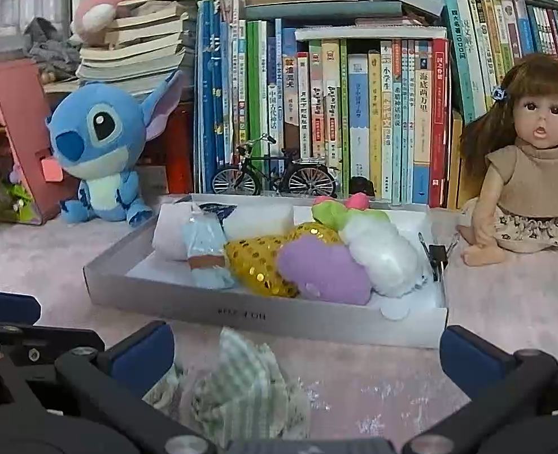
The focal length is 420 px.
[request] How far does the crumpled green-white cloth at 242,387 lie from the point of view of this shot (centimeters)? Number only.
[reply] 19.6
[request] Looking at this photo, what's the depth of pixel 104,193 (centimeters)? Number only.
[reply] 52.9
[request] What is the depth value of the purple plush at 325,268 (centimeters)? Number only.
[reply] 31.3
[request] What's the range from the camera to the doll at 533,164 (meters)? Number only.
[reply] 0.401
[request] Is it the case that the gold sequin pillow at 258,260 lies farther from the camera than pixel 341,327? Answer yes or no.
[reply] yes
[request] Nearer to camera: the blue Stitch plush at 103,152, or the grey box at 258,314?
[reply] grey box
